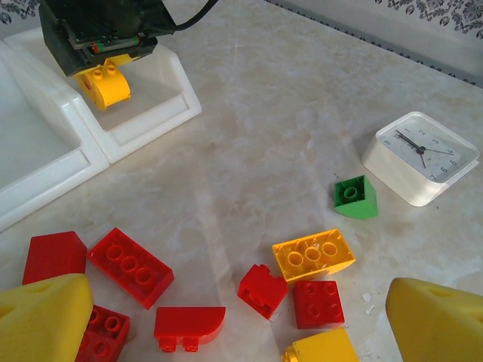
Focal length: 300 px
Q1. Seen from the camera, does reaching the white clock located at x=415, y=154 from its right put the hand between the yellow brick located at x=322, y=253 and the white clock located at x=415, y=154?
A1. no

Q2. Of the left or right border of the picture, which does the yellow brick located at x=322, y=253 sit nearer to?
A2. right

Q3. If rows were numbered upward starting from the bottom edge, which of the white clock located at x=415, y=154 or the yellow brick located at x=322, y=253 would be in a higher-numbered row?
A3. the white clock

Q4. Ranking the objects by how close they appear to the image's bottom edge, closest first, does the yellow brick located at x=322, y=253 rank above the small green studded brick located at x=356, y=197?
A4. yes

